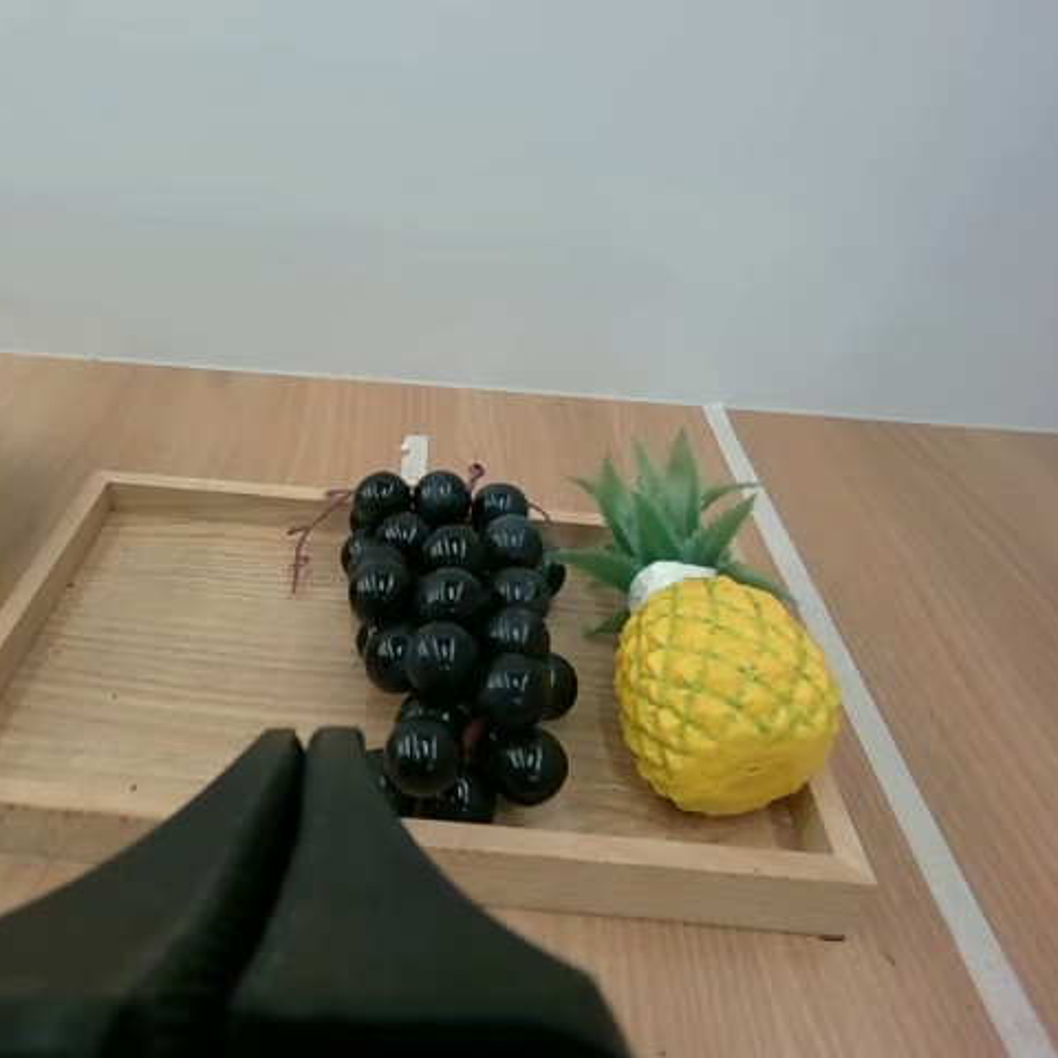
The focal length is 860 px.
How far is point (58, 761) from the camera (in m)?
0.252
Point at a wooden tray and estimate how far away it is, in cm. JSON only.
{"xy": [153, 640], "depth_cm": 29.5}
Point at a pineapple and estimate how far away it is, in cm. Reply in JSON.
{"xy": [726, 688], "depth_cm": 21.8}
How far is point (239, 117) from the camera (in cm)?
40.4
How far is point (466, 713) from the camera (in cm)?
23.6
